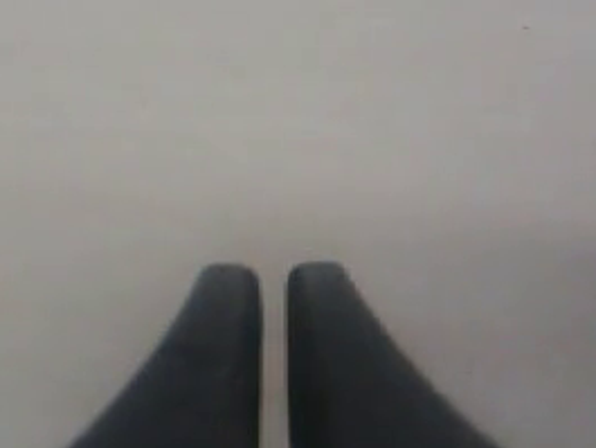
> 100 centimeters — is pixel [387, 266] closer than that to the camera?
yes
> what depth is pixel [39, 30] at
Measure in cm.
53.0
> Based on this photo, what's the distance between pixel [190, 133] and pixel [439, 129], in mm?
106
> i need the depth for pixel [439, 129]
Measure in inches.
18.5
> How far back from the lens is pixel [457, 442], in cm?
7.9
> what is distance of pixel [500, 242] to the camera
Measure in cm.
41.3
